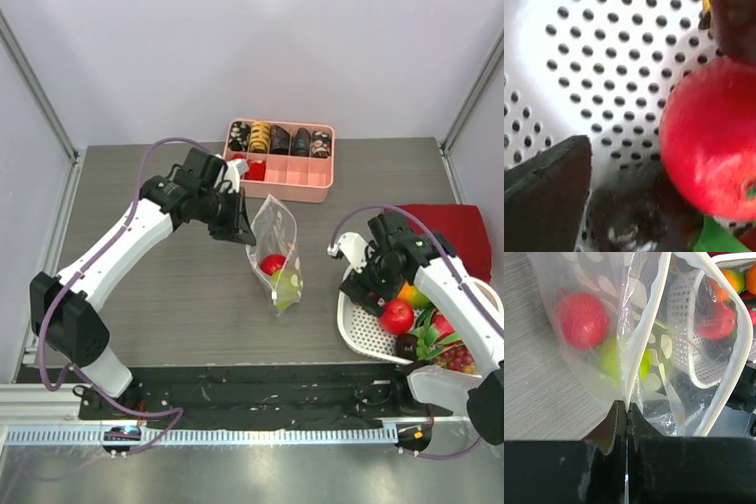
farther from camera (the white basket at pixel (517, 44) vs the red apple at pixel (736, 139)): white basket
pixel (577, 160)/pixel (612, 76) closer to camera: pixel (577, 160)
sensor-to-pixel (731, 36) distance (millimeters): 165
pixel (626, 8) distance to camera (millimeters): 232
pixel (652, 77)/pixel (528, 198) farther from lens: pixel (652, 77)
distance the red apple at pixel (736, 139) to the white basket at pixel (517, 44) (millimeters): 122
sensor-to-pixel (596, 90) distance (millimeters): 264
